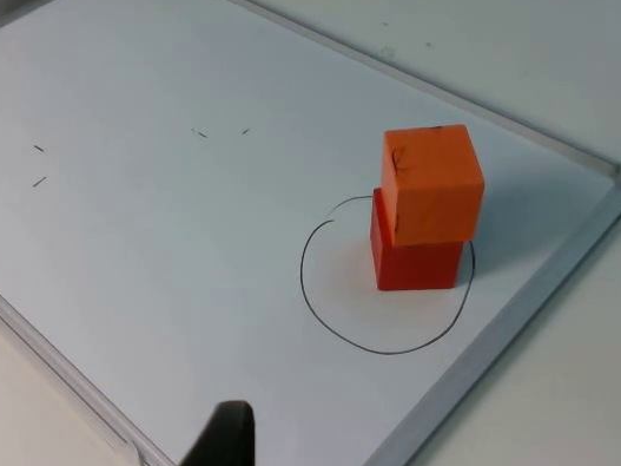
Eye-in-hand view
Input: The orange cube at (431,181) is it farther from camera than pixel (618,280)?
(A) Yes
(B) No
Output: B
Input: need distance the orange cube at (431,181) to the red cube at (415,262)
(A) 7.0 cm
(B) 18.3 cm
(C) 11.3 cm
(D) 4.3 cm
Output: A
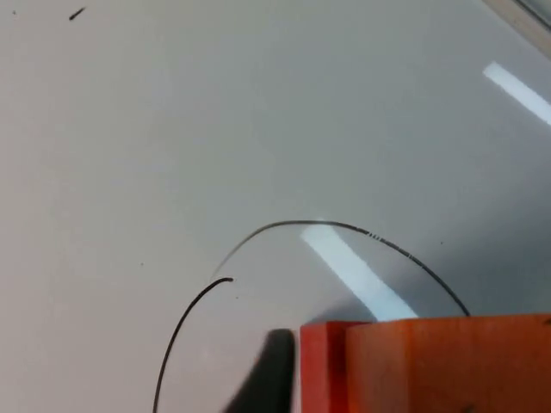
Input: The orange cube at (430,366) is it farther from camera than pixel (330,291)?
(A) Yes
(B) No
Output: B
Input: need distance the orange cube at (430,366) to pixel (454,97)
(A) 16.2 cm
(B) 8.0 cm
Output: A
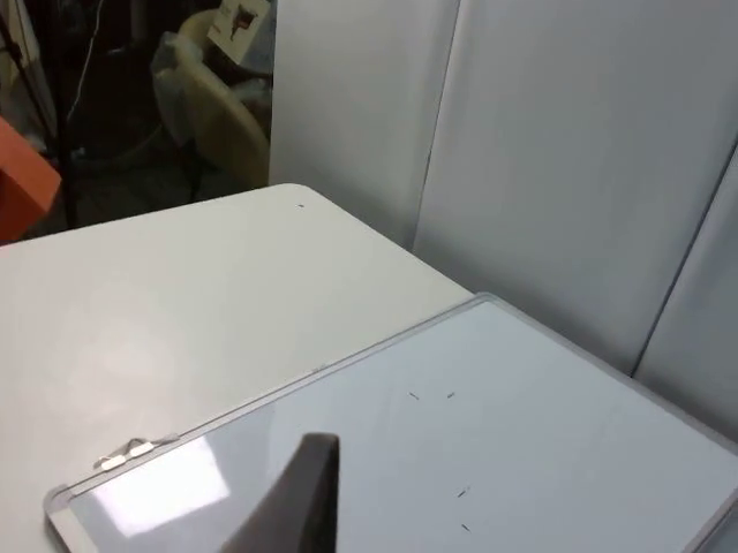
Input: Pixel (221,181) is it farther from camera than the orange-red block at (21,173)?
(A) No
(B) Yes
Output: B
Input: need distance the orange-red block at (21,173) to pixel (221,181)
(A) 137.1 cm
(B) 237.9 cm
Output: B
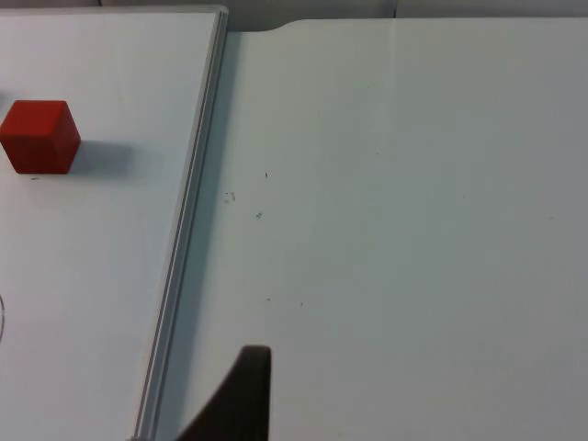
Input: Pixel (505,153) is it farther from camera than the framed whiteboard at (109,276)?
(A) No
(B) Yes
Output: B
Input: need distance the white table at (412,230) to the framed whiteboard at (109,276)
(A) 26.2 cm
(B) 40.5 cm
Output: A
